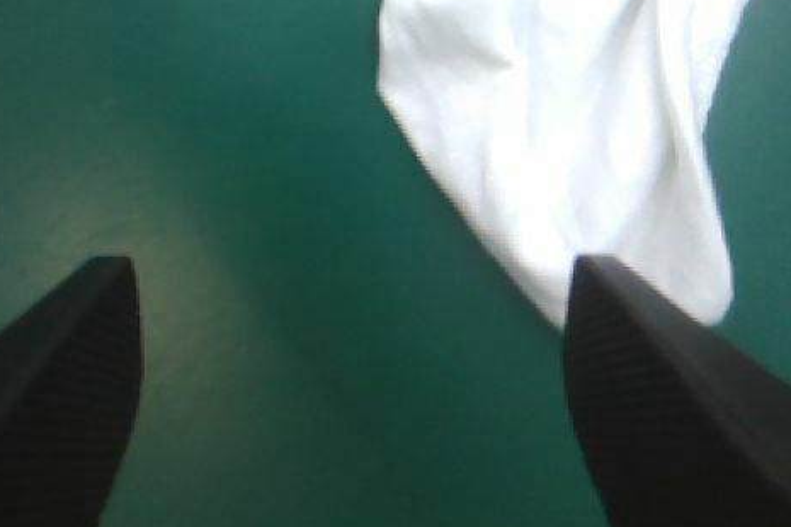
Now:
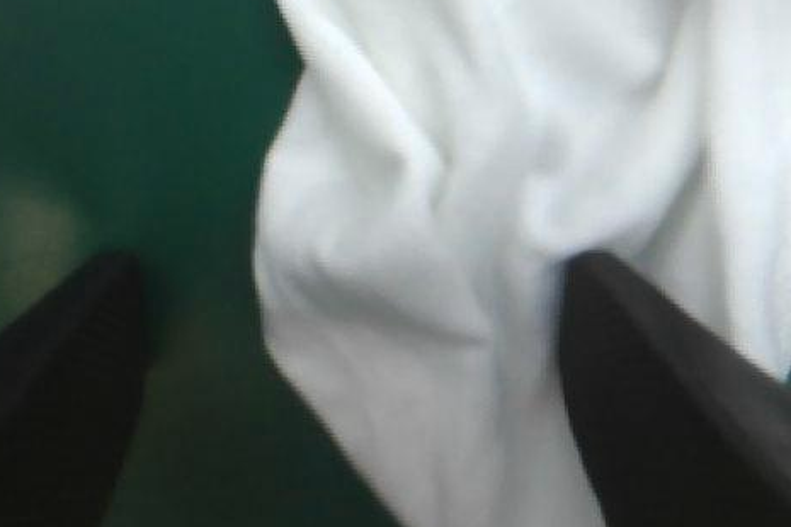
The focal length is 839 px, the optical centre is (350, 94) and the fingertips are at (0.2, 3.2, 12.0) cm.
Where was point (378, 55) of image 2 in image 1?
out of view
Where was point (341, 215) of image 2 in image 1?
out of view
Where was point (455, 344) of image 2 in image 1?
[497, 67]
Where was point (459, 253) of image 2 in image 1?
out of view
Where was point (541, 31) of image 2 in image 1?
out of view
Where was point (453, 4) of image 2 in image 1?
out of view
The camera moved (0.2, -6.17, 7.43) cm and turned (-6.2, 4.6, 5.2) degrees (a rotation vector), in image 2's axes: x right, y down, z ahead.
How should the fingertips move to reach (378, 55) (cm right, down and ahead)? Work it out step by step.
Match in image 1: out of view, so can't triangulate
Depth by eye ≈ 10.4 cm
Right of the camera = (x - centre x) · depth / focal length = (378 - 350) · 10.4 / 839 = 0.3 cm
Down from the camera = (y - centre y) · depth / focal length = (55 - 94) · 10.4 / 839 = -0.5 cm
Offset = (right, down, depth) - fingertips = (0.3, -0.5, 10.4) - (0.2, 3.2, 12.0) = (0.1, -3.7, -1.6) cm
Between the fingers? no
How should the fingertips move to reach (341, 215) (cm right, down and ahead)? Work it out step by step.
Match in image 1: out of view, so can't triangulate
Depth by eye ≈ 10.8 cm
Right of the camera = (x - centre x) · depth / focal length = (341 - 350) · 10.8 / 839 = -0.1 cm
Down from the camera = (y - centre y) · depth / focal length = (215 - 94) · 10.8 / 839 = 1.6 cm
Offset = (right, down, depth) - fingertips = (-0.1, 1.6, 10.8) - (0.2, 3.2, 12.0) = (-0.3, -1.6, -1.2) cm
Between the fingers? no
